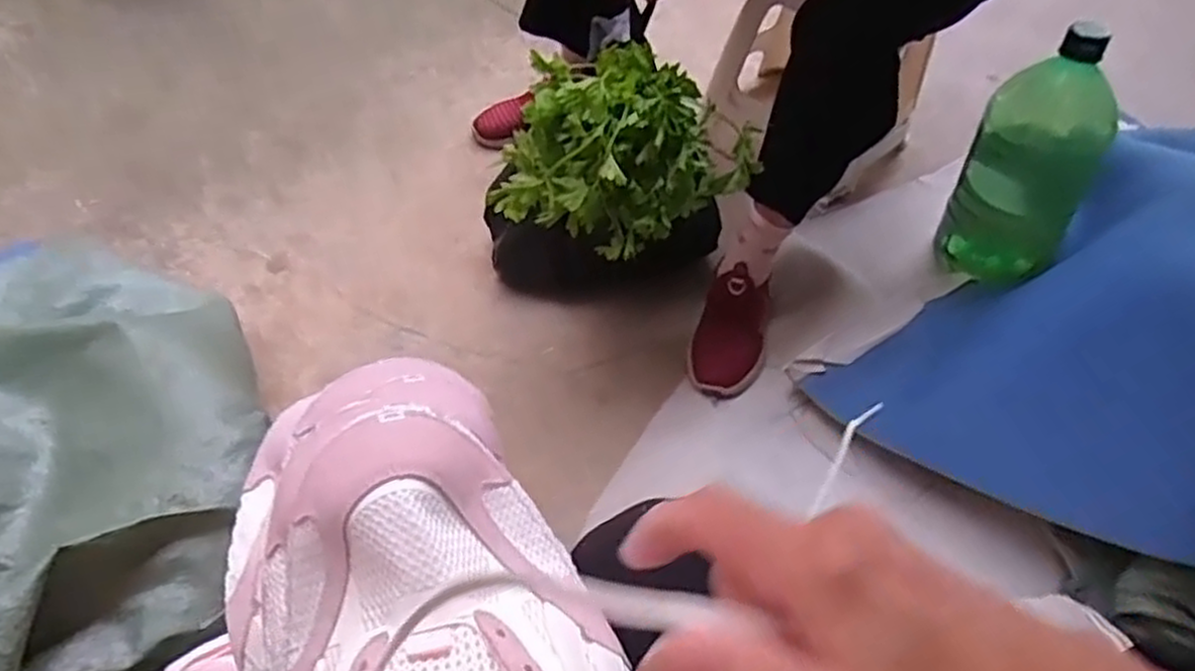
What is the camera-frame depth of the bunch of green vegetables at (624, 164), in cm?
83.1
